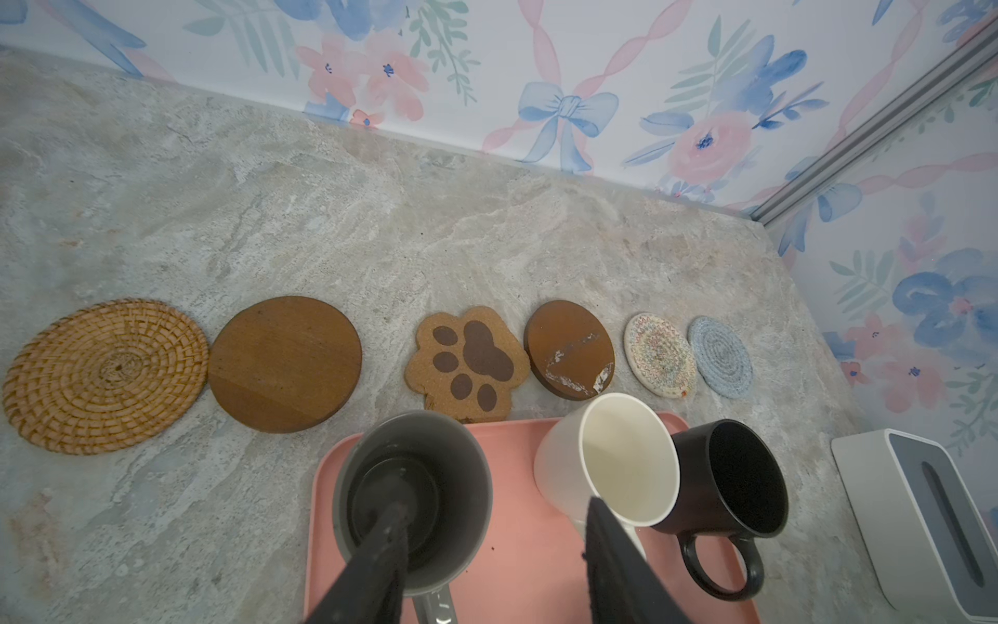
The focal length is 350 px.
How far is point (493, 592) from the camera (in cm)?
26.3
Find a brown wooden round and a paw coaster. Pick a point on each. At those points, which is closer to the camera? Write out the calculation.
Brown wooden round: pixel (286, 349), depth ≈ 28.2 cm
Paw coaster: pixel (469, 365), depth ≈ 33.3 cm
Compare the depths: 28.2 < 33.3
Closer to the camera: brown wooden round
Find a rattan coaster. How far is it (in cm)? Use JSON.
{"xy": [105, 378], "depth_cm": 24.1}
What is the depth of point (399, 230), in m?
0.380
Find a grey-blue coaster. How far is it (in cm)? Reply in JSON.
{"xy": [719, 349], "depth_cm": 45.5}
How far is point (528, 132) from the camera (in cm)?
49.4
